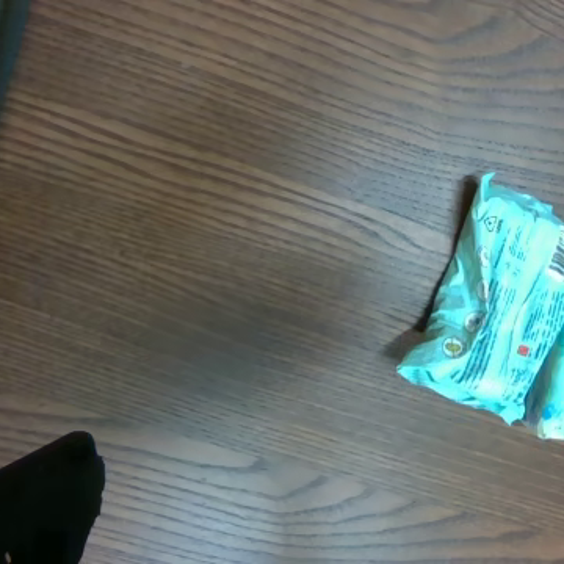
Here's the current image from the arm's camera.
To grasp the teal packet at (516, 274), the gripper must open about 0.069 m.
The teal packet at (516, 274) appears at a camera distance of 0.274 m.
